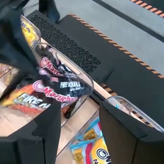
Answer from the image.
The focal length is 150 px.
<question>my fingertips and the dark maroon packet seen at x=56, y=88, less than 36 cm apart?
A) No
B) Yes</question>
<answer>B</answer>
